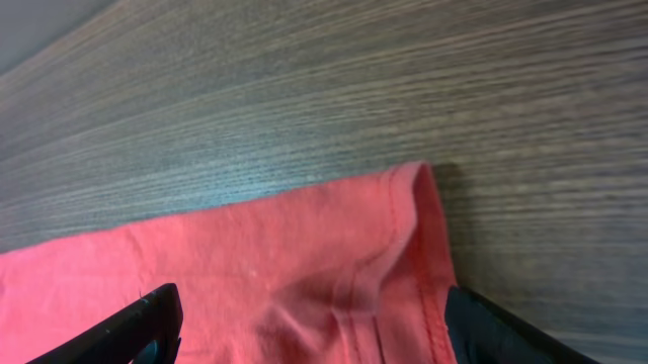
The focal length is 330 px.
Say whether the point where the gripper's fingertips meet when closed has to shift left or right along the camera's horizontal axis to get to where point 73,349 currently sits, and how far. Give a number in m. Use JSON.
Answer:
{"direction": "left", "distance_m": 0.044}

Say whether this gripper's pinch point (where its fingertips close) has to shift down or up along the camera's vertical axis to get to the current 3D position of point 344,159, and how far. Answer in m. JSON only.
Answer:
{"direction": "up", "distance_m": 0.044}

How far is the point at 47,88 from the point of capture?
27.6cm

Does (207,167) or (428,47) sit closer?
(428,47)

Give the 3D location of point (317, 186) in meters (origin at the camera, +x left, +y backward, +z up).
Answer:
(0.001, -0.140, -0.002)

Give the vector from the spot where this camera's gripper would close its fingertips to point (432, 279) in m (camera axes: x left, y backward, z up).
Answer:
(-0.039, -0.019, 0.001)

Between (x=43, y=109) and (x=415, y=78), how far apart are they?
1.012ft

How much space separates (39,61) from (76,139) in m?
0.112

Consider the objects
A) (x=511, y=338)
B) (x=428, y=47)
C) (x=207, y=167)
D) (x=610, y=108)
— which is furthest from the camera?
(x=207, y=167)

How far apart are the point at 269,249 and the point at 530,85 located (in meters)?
0.119

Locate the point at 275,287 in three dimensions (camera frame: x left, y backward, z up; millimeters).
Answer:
(19, -143, -46)

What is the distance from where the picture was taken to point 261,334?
142mm

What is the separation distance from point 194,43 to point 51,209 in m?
0.174

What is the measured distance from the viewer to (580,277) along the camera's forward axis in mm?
96

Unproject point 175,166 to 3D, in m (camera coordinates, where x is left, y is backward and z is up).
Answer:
(0.082, -0.186, 0.009)

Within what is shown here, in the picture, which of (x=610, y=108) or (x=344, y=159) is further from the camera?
(x=344, y=159)

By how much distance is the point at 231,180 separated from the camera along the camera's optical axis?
0.541 ft

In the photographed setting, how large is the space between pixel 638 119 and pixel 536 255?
0.160 feet

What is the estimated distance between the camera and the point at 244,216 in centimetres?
15.7

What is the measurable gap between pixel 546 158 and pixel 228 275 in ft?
0.453

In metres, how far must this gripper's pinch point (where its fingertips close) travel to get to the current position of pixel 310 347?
0.048

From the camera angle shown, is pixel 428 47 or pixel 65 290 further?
pixel 65 290

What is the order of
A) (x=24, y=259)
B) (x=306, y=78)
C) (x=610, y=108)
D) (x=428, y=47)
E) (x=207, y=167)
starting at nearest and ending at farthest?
(x=610, y=108) < (x=428, y=47) < (x=306, y=78) < (x=207, y=167) < (x=24, y=259)

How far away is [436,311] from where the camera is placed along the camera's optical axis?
0.366ft

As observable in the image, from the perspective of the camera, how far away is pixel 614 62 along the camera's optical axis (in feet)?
0.325

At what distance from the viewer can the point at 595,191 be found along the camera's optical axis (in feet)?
0.318

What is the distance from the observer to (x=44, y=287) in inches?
9.30
